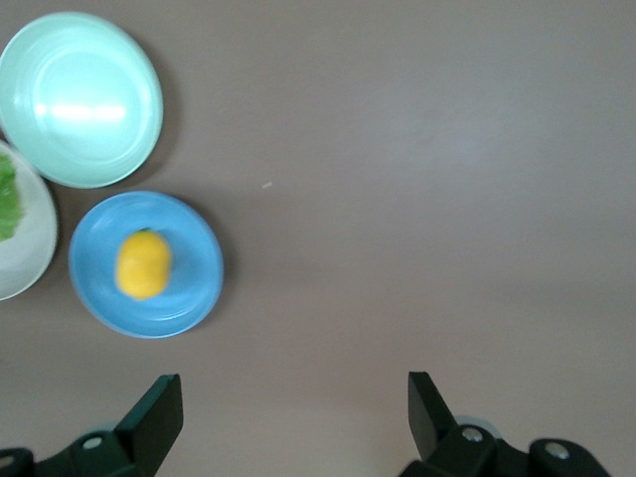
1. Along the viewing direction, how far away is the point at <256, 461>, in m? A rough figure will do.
0.58 m.
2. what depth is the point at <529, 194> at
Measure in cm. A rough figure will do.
49 cm.
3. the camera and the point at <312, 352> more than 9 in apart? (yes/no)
Yes.
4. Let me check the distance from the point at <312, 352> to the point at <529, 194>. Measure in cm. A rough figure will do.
36 cm.
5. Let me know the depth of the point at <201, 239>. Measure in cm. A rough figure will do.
49 cm.
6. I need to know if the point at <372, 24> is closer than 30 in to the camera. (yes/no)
Yes.
